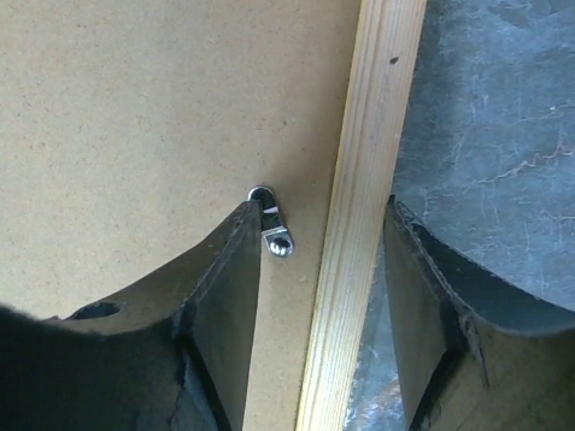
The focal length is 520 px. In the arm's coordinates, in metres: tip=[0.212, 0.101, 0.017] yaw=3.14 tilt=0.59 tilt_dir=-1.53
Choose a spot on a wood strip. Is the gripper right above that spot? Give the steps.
Wood strip: at (326, 375)
Going straight down, the gripper lands at: (323, 210)
Gap right in the picture ~ 0.000 m
Gap up in the picture ~ -0.058 m
Picture right, in the arm's axes = (cos(yaw), sin(yaw)) = (cos(3.14), sin(3.14)) = (-1.000, 0.002)
Picture up, in the arm's axes = (-sin(yaw), cos(yaw)) = (-0.002, -1.000)
Move = gap right * picture right + gap up * picture up = 0.000 * (-1.000, 0.002) + (-0.058) * (-0.002, -1.000) = (0.000, 0.058) m
New position = tip + move = (0.212, 0.101) + (0.000, 0.058) = (0.212, 0.159) m
Distance to move = sqrt(0.000**2 + 0.058**2) = 0.058 m
Lined up (within 0.02 m)? 0.058 >= 0.02, so no
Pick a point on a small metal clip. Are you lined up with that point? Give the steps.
Small metal clip: at (276, 236)
Going straight down, the gripper lands at: (323, 210)
Gap right in the picture ~ -0.015 m
Gap up in the picture ~ -0.010 m
Picture right, in the arm's axes = (cos(yaw), sin(yaw)) = (cos(3.14), sin(3.14)) = (-1.000, 0.002)
Picture up, in the arm's axes = (-sin(yaw), cos(yaw)) = (-0.002, -1.000)
Move = gap right * picture right + gap up * picture up = -0.015 * (-1.000, 0.002) + (-0.010) * (-0.002, -1.000) = (0.015, 0.010) m
New position = tip + move = (0.212, 0.101) + (0.015, 0.010) = (0.227, 0.111) m
Distance to move = sqrt(0.015**2 + 0.010**2) = 0.018 m
Lined up (within 0.02 m)? 0.018 < 0.02, so yes
